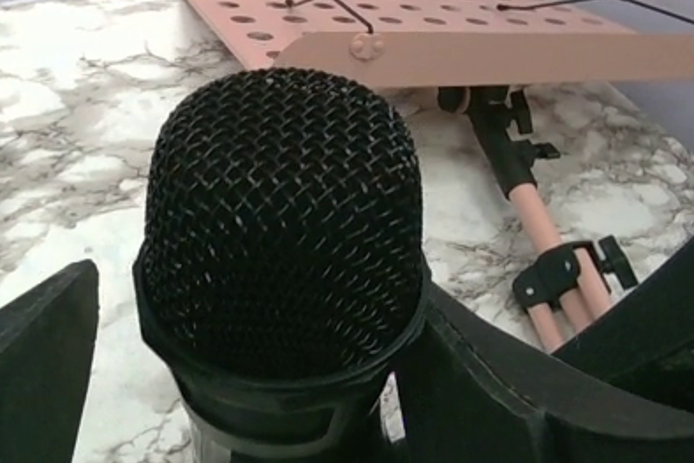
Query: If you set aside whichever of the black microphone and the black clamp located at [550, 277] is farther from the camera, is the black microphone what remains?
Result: yes
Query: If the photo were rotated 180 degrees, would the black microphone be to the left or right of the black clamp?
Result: right
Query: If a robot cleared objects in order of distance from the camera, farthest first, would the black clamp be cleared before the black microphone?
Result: yes
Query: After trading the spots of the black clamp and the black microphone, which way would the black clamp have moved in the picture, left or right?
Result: left
